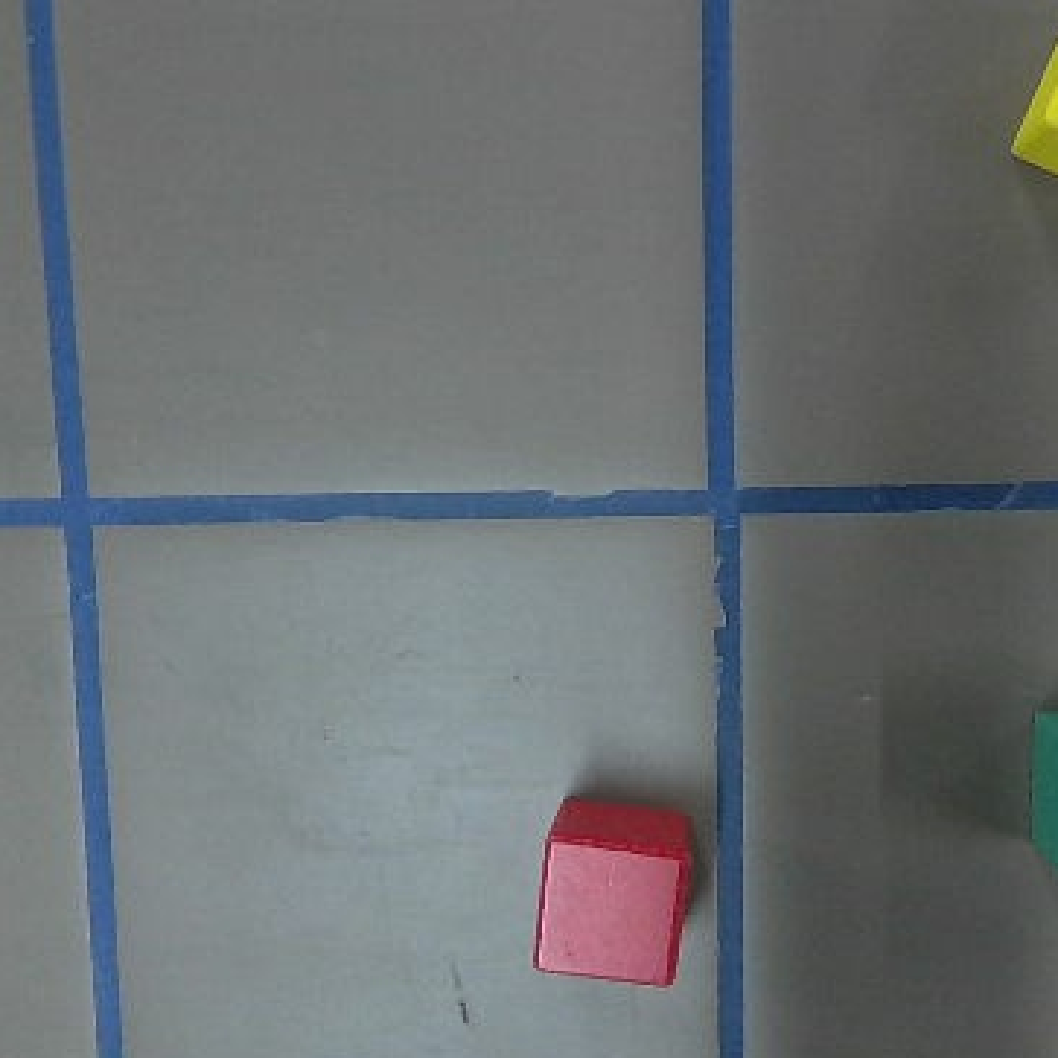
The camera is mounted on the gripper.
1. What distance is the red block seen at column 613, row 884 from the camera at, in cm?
Estimated at 46.0 cm.
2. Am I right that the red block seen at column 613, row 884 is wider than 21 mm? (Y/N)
Y
